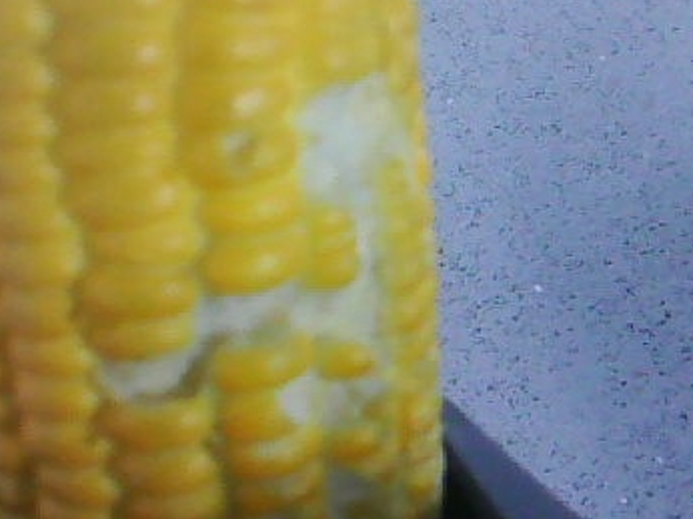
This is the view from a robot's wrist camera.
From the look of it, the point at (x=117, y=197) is 0.077 metres from the camera.
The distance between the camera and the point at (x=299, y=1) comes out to 0.078 metres.
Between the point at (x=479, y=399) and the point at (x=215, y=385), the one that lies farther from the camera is the point at (x=479, y=399).
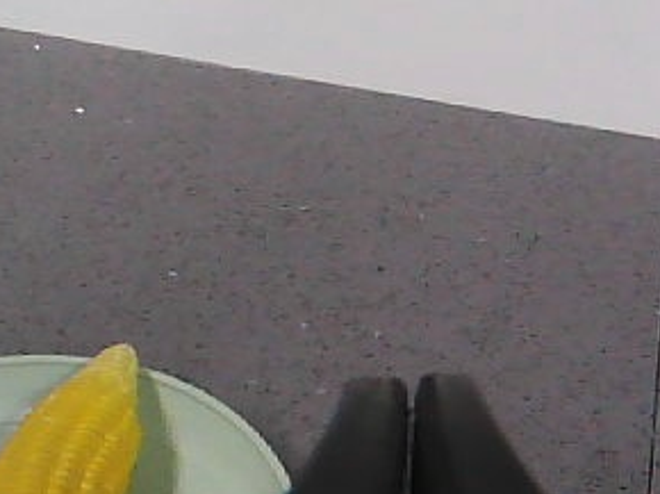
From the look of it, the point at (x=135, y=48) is 0.713 metres from the camera.
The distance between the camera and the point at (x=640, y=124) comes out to 0.639 metres.
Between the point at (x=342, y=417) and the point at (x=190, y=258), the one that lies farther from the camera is the point at (x=190, y=258).
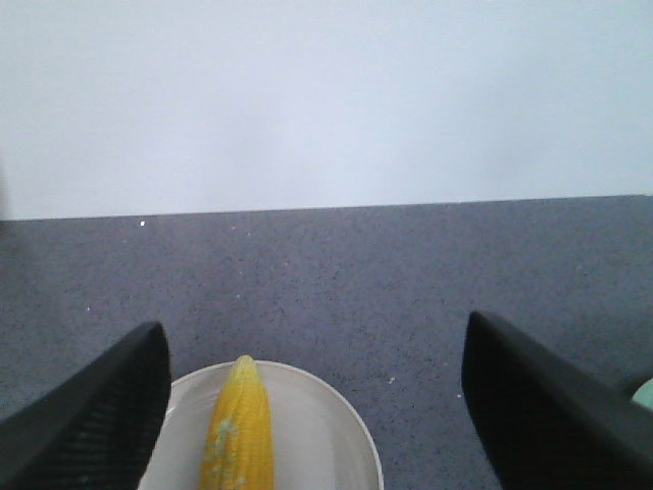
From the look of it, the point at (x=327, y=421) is 0.396 metres from the camera.
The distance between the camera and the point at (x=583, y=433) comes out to 0.072 metres.
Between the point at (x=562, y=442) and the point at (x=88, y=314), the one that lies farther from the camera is the point at (x=88, y=314).
